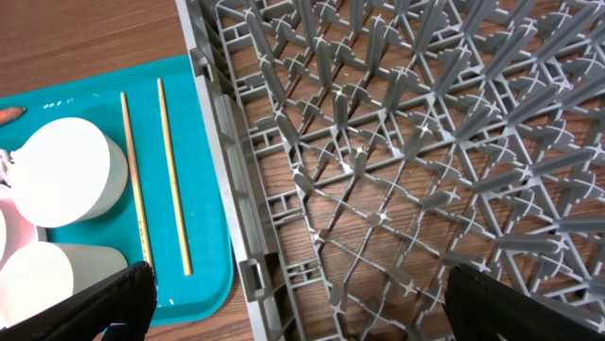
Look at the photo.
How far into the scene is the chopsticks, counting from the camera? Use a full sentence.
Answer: The z-distance from the camera to the chopsticks is 35.4cm.
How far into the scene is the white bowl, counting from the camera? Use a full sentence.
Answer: The z-distance from the camera to the white bowl is 32.7cm.
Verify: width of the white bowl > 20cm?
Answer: Nope
